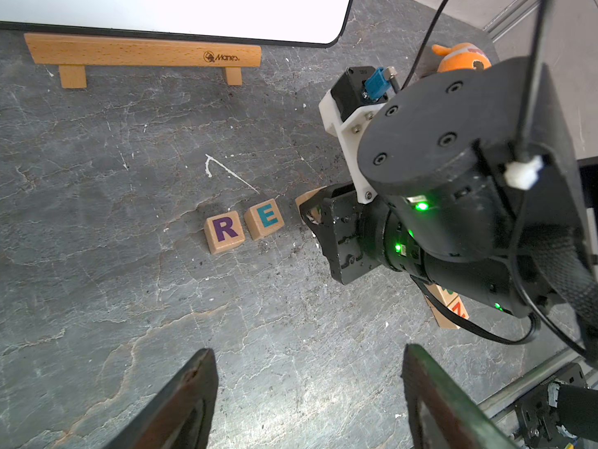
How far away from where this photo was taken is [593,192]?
126 mm

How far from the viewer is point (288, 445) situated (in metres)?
0.27

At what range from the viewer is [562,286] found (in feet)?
0.35

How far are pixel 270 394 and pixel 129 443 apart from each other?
0.770ft

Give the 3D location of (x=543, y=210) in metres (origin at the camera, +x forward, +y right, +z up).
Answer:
(0.100, 0.092, 0.005)

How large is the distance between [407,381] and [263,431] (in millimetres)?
232

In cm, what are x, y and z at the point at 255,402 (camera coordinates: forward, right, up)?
(26.8, -4.0, -15.5)

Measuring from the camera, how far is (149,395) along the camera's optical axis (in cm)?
23.8

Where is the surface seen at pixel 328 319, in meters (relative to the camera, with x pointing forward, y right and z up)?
(0.316, 0.035, -0.099)

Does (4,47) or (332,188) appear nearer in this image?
(332,188)

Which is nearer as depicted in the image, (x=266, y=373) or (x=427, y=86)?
(x=427, y=86)

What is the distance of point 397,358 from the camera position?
0.34 m

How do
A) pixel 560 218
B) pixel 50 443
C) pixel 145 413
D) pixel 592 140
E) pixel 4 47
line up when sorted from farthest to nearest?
pixel 592 140 → pixel 4 47 → pixel 50 443 → pixel 560 218 → pixel 145 413

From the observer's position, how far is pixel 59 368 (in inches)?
8.65

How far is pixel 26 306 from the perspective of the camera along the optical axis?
220mm

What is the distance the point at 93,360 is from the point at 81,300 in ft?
0.15

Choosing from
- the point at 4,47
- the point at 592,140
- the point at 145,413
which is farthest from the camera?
the point at 592,140

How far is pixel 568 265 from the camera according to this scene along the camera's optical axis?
4.03 inches

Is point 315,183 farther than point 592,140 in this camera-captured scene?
No

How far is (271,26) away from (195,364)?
0.32 metres

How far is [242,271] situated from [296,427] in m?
0.15

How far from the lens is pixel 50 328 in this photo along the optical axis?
22.2 cm

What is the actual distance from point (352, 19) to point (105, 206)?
0.47 metres
